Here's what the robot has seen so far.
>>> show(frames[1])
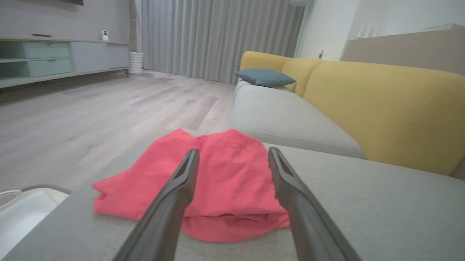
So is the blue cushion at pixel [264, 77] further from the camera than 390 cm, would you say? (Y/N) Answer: N.
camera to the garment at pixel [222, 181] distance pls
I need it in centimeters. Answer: 23.5
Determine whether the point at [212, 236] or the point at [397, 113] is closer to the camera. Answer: point at [212, 236]
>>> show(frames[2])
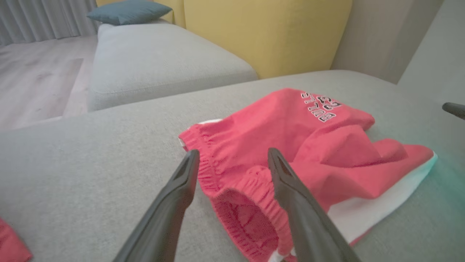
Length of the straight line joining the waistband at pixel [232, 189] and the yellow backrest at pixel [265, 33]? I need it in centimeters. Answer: 65.7
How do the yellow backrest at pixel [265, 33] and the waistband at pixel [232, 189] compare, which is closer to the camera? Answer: waistband
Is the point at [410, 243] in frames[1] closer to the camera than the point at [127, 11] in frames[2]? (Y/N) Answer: Y.
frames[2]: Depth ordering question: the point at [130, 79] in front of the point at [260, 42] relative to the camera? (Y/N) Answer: Y.
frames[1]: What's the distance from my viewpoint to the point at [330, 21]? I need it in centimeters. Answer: 199.5
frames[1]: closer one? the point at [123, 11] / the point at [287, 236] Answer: point at [287, 236]
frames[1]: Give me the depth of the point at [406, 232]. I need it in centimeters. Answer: 27.3
